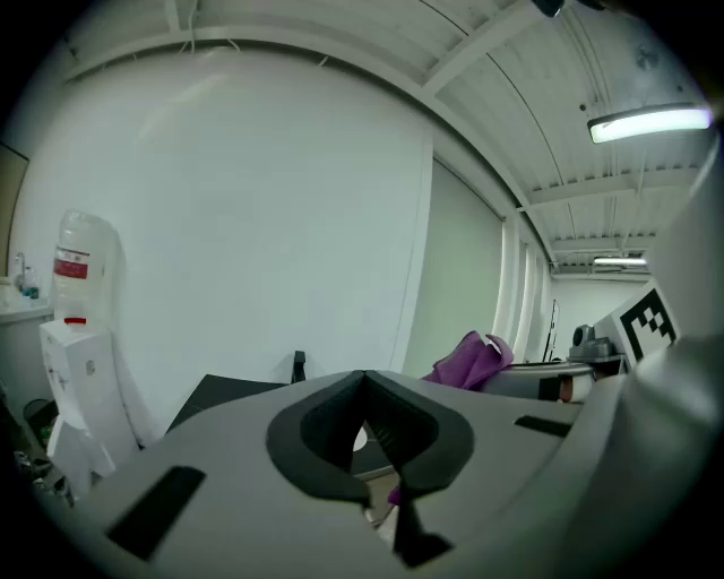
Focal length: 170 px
What's the z-distance of pixel 429,139 from the camera?
1) 1034 mm
2) 1732 mm
-> 1)
How far off is the cloth near 470,361 from whoever took this picture?
1) 236 mm
2) 161 mm
3) 110 mm
-> 2)
Distance between pixel 294,345 and the cloth near 470,361 please
1) 328 mm
2) 716 mm
-> 2)
What is the distance between the camera and pixel 309,181?
1) 709 mm
2) 362 mm
3) 2711 mm
4) 1386 mm
-> 1)
Does pixel 480,165 or pixel 287,245 sit farther from the camera?
1) pixel 287,245
2) pixel 480,165
-> 2)
What's the distance from my viewpoint to pixel 450,326?
1) 1392 mm
2) 2124 mm
3) 913 mm
-> 1)
Give me the depth of pixel 294,345.
1) 1050 mm
2) 713 mm
-> 2)
Camera distance of pixel 432,288?
1) 2763 mm
2) 1278 mm
-> 2)
